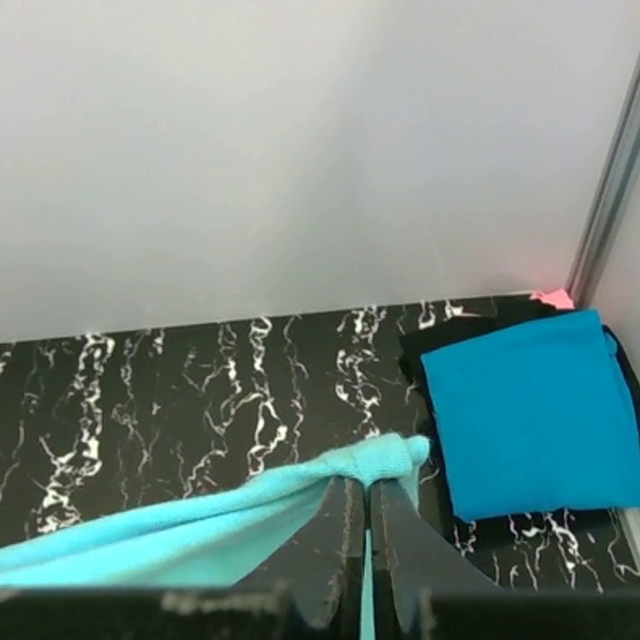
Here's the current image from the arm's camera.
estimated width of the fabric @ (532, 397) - 20.8 centimeters
